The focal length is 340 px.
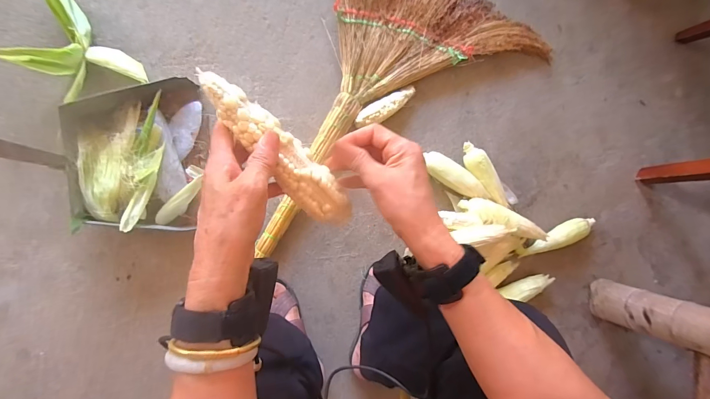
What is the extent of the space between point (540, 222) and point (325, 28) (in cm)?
69.2

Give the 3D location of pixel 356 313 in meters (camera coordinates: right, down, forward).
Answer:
(0.003, 0.261, 0.767)

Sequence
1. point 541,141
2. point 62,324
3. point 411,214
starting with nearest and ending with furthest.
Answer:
point 411,214, point 62,324, point 541,141

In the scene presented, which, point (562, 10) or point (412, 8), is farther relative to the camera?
point (562, 10)

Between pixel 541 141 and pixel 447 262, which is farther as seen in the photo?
pixel 541 141

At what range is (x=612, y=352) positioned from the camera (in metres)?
0.855

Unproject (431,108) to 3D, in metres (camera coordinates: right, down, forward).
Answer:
(0.183, -0.216, 0.800)

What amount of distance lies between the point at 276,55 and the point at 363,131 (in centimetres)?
53.3

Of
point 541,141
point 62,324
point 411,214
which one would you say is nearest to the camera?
point 411,214

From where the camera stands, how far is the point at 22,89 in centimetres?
67.1

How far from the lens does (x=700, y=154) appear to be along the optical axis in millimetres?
880

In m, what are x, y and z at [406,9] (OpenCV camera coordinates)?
(0.113, -0.420, 0.743)

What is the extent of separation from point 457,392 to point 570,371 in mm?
143

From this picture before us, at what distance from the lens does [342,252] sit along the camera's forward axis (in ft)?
2.517

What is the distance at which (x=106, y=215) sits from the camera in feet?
2.081

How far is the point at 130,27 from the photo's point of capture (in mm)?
698

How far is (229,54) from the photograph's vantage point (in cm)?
73.3

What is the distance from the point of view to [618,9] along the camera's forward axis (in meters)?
0.852

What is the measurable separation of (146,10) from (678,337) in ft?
4.067

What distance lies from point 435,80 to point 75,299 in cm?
90.6

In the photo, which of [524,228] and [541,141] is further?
[541,141]

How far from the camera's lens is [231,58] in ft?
2.401

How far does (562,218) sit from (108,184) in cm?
100.1
